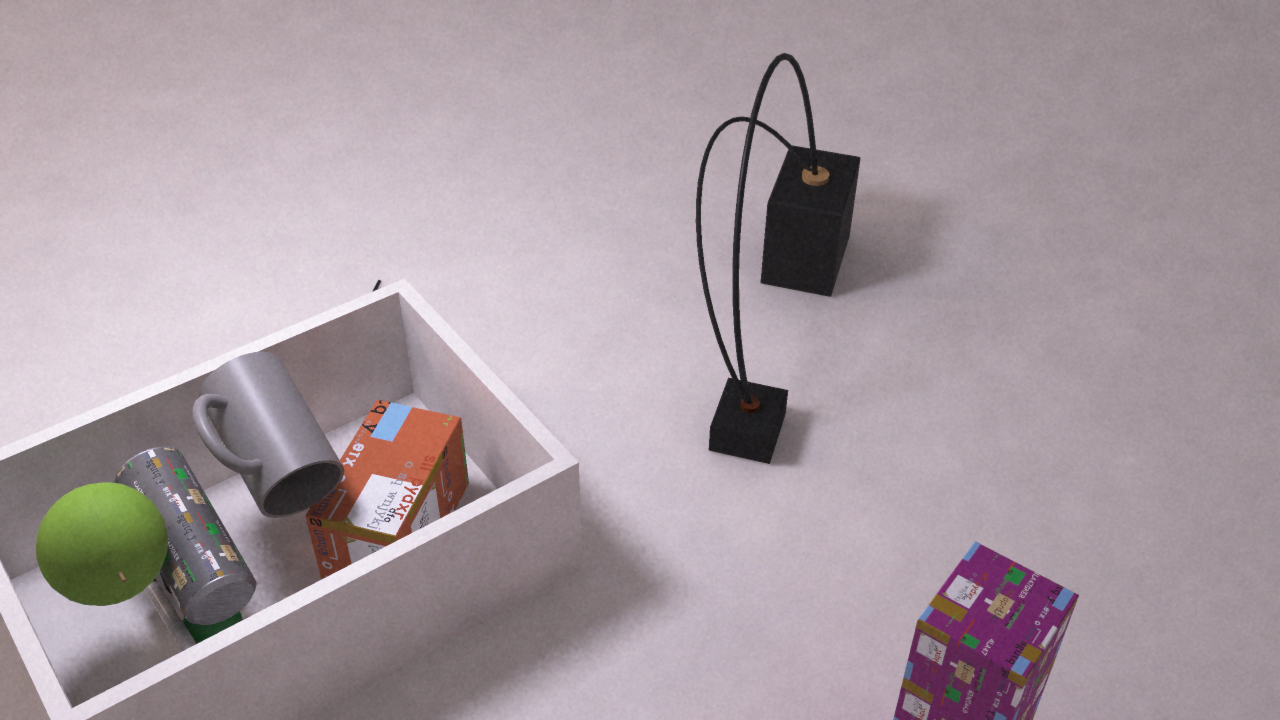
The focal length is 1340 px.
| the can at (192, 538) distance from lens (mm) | 942 |
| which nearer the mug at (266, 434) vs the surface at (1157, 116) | mug at (266, 434) |
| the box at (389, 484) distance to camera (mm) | 1007 |
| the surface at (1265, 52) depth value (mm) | 1647 |
